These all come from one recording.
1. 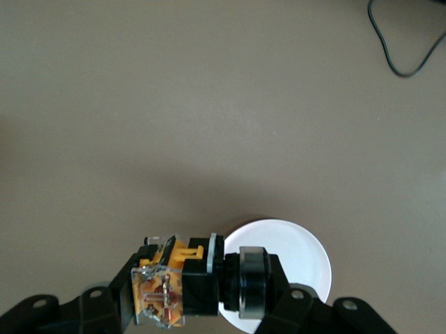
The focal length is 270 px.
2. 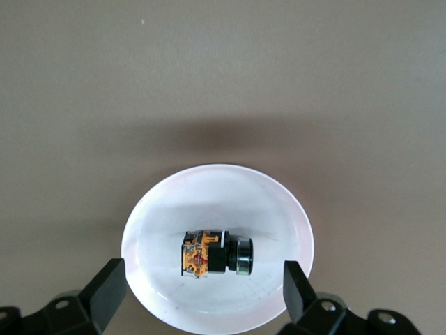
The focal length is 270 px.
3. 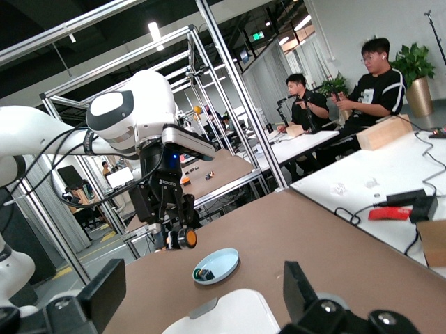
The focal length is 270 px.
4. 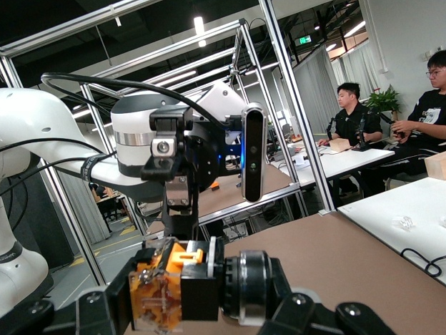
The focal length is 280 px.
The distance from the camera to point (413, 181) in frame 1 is 41.1 centimetres.
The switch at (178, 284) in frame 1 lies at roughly 12.4 centimetres from the camera.
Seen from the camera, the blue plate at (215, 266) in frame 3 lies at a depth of 98.2 centimetres.
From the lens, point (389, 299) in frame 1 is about 42.6 centimetres away.
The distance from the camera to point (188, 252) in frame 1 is 13.6 centimetres.
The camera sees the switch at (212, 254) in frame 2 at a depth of 24.5 centimetres.
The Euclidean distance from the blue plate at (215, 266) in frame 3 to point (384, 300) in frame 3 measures 56.4 centimetres.
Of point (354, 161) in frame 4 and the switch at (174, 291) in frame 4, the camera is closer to the switch at (174, 291) in frame 4.
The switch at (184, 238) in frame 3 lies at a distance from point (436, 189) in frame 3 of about 82.7 centimetres.
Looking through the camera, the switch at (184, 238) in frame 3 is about 49.7 centimetres away.
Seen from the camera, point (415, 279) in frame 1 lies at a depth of 42.3 centimetres.
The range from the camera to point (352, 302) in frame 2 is 29.9 centimetres.
